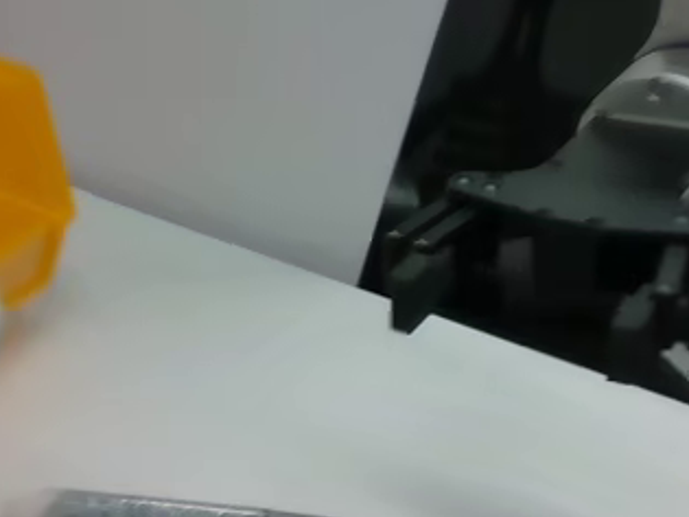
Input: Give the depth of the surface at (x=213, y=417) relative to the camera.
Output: ~59.1 cm
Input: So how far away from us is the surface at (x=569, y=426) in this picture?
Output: ~72.1 cm
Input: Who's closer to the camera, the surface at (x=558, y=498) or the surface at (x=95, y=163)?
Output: the surface at (x=558, y=498)
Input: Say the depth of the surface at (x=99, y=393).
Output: ~57.6 cm
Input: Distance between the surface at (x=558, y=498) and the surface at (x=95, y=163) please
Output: ~40.8 cm
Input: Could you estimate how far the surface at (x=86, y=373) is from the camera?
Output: ~59.2 cm
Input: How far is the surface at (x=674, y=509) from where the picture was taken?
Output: ~65.5 cm
